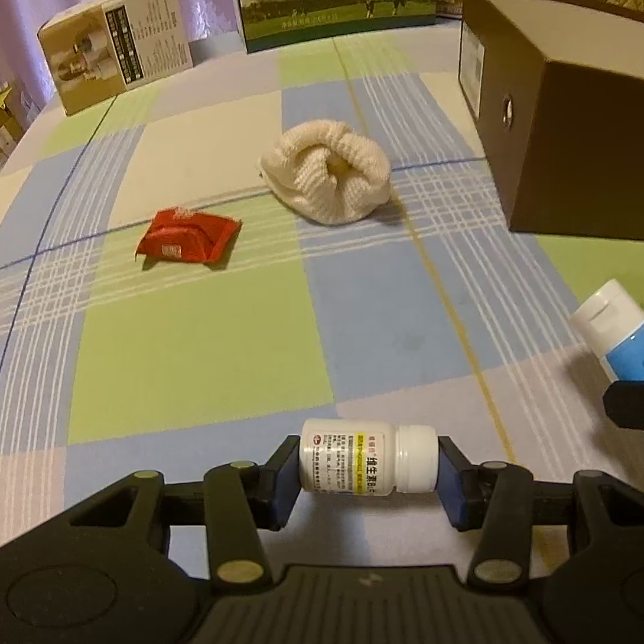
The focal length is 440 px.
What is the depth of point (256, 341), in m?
0.229
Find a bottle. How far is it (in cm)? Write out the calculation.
Pixel: (344, 454)
Endpoints: (366, 494), (370, 421)
Size in pixels = sqrt((370 - 366)**2 + (494 - 421)**2) = 73 px
Actual size ~ 2.5 cm
Distance = focal length * actual size / size in pixels = 440 * 2.5 / 73 = 15.1 cm
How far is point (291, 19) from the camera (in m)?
0.451
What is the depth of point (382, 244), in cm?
26.8
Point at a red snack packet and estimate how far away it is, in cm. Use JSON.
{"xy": [180, 233], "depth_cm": 25.2}
